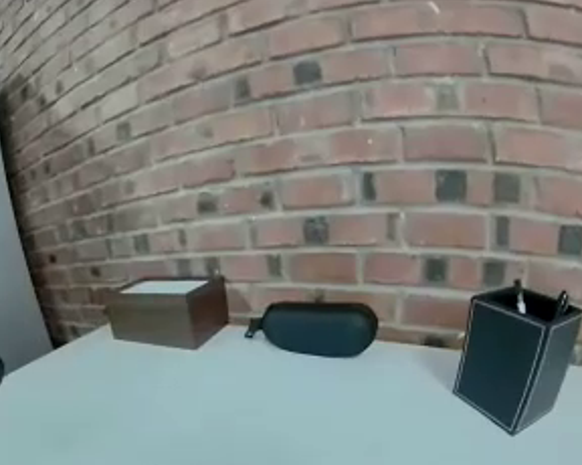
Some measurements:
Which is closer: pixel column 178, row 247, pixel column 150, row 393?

pixel column 150, row 393

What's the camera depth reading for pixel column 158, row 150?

55.5 centimetres

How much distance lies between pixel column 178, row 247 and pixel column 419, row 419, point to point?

48.6 centimetres

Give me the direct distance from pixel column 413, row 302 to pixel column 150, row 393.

40.2 centimetres

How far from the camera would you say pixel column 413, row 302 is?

46.3 centimetres

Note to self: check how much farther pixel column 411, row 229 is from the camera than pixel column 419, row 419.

17.9 centimetres

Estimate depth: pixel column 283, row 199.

50.4 centimetres

